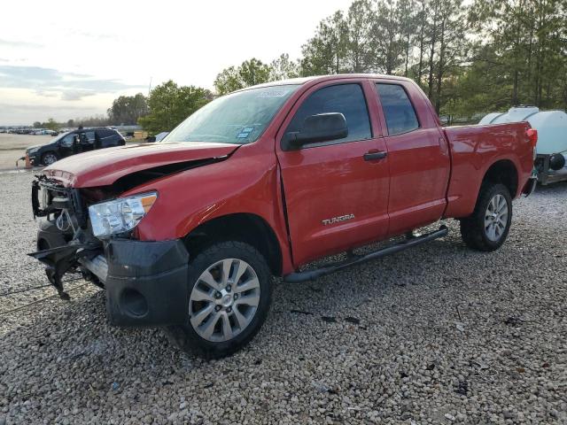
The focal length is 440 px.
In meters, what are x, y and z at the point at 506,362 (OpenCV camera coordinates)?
(1.47, 0.99, 2.87)

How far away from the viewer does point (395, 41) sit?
33.7 metres

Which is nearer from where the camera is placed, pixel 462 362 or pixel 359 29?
pixel 462 362

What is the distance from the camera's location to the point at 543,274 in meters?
4.41

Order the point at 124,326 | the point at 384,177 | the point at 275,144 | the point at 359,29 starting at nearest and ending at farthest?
the point at 124,326
the point at 275,144
the point at 384,177
the point at 359,29

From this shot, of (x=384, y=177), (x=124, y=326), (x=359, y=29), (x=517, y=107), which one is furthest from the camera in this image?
(x=359, y=29)

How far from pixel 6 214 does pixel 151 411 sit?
7.78 metres

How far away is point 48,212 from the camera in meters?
3.34

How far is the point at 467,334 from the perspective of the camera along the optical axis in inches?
128

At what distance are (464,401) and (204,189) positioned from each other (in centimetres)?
199

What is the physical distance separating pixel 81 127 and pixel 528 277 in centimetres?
2026

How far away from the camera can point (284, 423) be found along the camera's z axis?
238cm

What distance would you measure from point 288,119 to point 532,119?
8732 millimetres

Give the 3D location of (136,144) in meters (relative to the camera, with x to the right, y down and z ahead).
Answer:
(-1.21, -0.56, 3.59)

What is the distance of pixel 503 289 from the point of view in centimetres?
405

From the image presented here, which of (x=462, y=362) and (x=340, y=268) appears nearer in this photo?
(x=462, y=362)

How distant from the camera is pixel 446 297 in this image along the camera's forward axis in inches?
154

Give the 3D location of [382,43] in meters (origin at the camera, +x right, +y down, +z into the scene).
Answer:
(7.70, -13.15, 33.97)

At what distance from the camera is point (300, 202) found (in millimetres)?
3242

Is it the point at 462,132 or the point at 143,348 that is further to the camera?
the point at 462,132

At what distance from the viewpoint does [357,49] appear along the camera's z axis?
3419 cm

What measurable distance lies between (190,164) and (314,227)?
106 centimetres

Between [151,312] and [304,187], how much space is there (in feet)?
4.55
